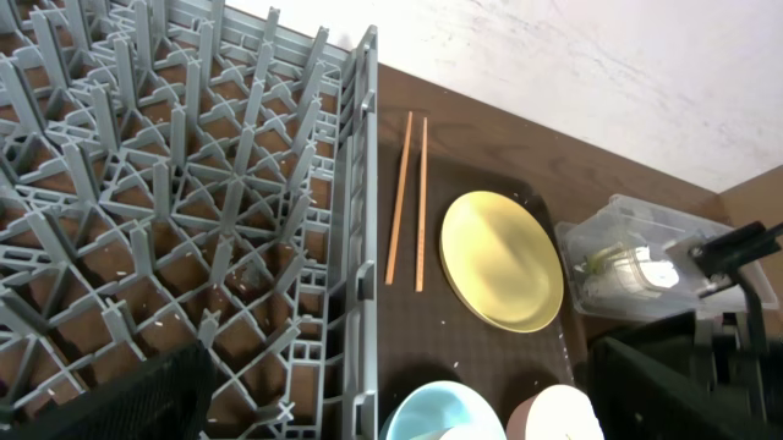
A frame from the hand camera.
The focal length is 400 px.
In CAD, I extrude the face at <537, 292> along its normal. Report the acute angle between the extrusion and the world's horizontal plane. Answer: ~80 degrees
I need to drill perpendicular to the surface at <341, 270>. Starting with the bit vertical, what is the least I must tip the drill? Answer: ~80 degrees
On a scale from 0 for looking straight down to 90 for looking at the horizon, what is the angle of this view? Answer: ~39 degrees
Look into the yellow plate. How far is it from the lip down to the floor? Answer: ~1.6 cm
